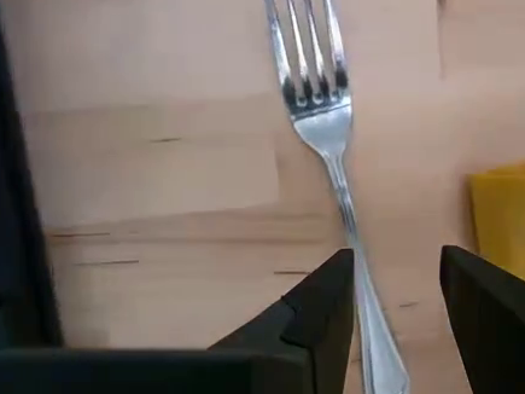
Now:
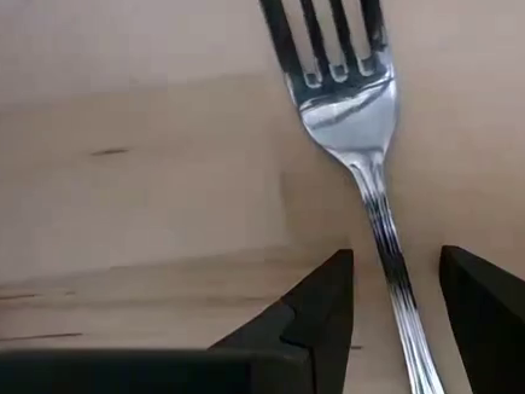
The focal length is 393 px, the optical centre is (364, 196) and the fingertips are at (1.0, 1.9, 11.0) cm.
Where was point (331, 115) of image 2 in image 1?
[312, 124]
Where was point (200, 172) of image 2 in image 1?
[224, 155]
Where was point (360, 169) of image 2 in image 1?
[329, 159]
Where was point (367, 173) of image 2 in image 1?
[334, 161]
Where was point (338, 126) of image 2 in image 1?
[317, 131]
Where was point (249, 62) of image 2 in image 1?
[257, 87]
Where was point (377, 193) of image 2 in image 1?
[339, 175]
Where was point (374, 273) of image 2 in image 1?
[331, 222]
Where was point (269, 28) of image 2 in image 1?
[273, 66]
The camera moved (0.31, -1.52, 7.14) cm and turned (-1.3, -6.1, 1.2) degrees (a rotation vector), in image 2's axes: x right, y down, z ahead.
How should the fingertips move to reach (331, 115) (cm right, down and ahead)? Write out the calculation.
Match in image 1: (312, 124)
Lens distortion: small
Without the rotation = (312, 124) rotated by (1.3, 6.1, -1.2) degrees = (352, 116)
Parallax in x = 352 − 331 = 21 px
Pixels from centre = 352 − 364 = -12 px
Depth = (focal length × move right − pixels from centre × move ahead) ÷ parallax = (393 × 0.31 − (-12) × 7.14) ÷ 21 = (121.83 − (-85.68)) ÷ 21 = 207.51 ÷ 21 = 9.9 cm
Right of the camera = (x − centre x) × depth ÷ focal length = (331 − 364) × 9.9 ÷ 393 = -0.8 cm
Down from the camera = (y − centre y) × depth ÷ focal length = (115 − 196) × 9.9 ÷ 393 = -2.0 cm
Offset = (right, down, depth) − fingertips = (-0.8, -2.0, 9.9) − (1.0, 1.9, 11.0) = (-1.8, -3.9, -1.1) cm
Between the fingers? no
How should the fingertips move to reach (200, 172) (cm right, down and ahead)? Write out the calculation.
Match in image 1: (224, 155)
Lens distortion: small
Without the rotation = (224, 155) rotated by (1.3, 6.1, -1.2) degrees = (268, 150)
Parallax in x = 268 − 200 = 68 px
Pixels from centre = 268 − 364 = -96 px
Depth = (focal length × move right − pixels from centre × move ahead) ÷ parallax = (393 × 0.31 − (-96) × 7.14) ÷ 68 = (121.83 − (-685.44)) ÷ 68 = 807.27 ÷ 68 = 11.9 cm
Right of the camera = (x − centre x) × depth ÷ focal length = (200 − 364) × 11.9 ÷ 393 = -5.0 cm
Down from the camera = (y − centre y) × depth ÷ focal length = (172 − 196) × 11.9 ÷ 393 = -0.7 cm
Offset = (right, down, depth) − fingertips = (-5.0, -0.7, 11.9) − (1.0, 1.9, 11.0) = (-6.0, -2.6, 0.9) cm
Between the fingers? no
